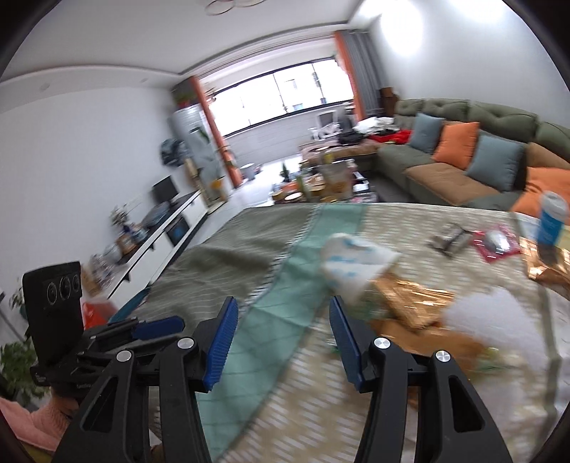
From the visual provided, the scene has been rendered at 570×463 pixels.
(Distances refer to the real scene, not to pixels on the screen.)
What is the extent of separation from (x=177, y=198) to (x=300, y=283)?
303.3cm

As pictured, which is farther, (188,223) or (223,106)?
(223,106)

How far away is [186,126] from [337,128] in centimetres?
265.3

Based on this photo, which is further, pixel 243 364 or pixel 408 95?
pixel 408 95

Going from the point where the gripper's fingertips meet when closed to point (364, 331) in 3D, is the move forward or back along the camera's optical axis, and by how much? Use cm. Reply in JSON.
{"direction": "back", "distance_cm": 4.6}

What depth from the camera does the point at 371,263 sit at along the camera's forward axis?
0.217 meters

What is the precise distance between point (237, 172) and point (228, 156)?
36.9cm

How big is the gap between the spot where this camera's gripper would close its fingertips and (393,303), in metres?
0.090

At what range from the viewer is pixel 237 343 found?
22.1cm

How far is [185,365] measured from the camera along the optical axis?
64 millimetres

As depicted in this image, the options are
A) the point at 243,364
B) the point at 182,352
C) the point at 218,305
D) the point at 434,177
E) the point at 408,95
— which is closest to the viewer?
the point at 182,352

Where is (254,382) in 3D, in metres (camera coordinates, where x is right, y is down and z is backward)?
(-0.025, 0.129, -0.177)

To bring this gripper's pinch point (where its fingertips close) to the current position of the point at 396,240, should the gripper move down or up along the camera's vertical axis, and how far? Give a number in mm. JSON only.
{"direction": "up", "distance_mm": 43}

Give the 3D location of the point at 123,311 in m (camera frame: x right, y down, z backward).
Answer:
(-0.415, 0.175, -0.449)

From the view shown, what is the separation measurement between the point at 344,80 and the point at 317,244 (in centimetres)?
500.3

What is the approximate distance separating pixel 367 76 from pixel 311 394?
12.842ft

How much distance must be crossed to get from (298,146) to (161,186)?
3.060 m

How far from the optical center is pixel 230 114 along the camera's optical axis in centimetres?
424.7

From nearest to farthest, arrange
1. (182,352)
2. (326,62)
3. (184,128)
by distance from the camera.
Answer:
(182,352) → (184,128) → (326,62)

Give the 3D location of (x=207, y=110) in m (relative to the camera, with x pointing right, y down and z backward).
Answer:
(-1.232, -2.258, -3.023)

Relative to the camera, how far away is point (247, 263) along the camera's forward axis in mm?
328

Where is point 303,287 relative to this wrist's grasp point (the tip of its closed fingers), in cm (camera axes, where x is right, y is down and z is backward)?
(2.7, 1.5, -13.9)

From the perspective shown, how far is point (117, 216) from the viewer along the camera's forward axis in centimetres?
172.1

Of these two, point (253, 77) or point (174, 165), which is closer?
point (174, 165)

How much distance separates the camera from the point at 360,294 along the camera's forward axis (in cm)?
19.2

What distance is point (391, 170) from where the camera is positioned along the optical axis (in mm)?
1729

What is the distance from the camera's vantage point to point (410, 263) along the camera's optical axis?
0.781 ft
